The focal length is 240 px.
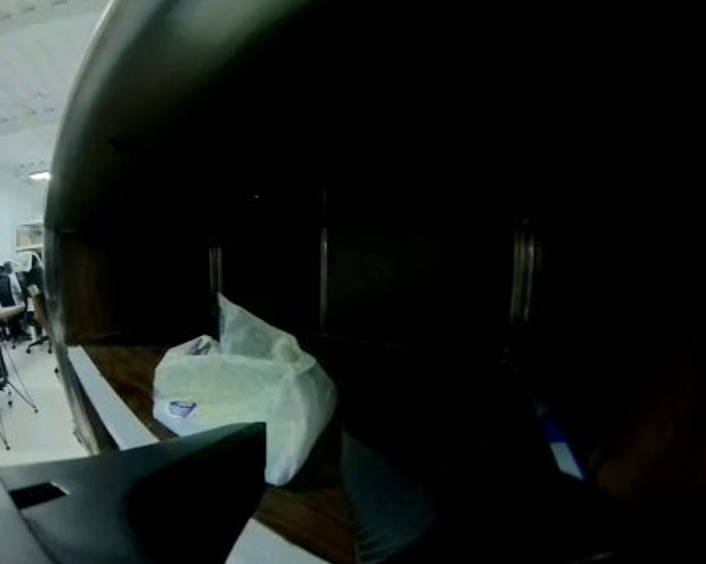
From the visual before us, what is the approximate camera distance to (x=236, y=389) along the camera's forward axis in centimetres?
12.6

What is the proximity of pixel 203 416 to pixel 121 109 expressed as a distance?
208 millimetres

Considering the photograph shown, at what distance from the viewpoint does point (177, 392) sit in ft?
0.413

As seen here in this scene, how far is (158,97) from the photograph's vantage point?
9.7 cm

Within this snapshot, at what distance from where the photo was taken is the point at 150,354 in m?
0.285

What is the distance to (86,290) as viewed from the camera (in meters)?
0.297

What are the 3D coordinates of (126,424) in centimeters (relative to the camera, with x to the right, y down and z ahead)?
(-20.7, 13.3, 13.9)

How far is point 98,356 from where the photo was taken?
0.790 feet

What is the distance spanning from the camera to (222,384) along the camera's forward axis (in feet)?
0.414

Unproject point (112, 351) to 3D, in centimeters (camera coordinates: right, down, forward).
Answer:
(-39.6, 11.1, 26.8)

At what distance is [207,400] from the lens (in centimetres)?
12.5

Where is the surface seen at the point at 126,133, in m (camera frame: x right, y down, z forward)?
(-0.156, -0.114, 0.113)

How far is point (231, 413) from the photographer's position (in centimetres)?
12.0
